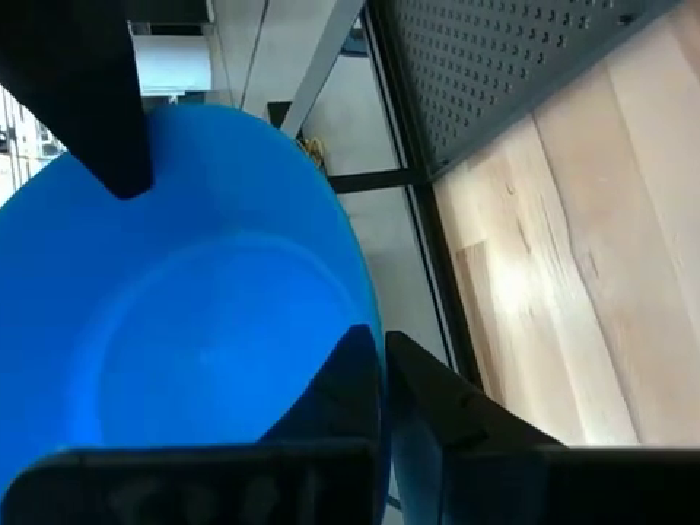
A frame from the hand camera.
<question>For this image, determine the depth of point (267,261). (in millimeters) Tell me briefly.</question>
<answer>Point (267,261) has a depth from the camera of 143 mm.</answer>
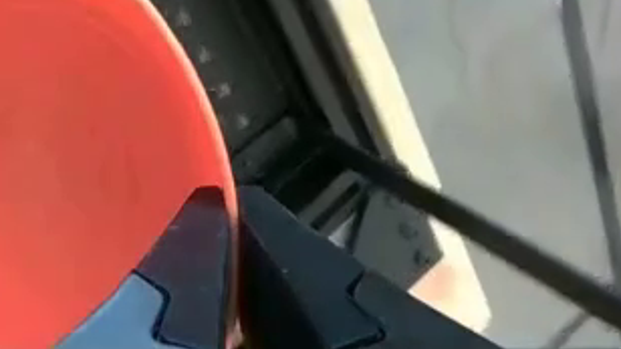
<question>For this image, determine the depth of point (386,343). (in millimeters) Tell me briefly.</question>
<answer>Point (386,343) has a depth from the camera of 65 mm.</answer>
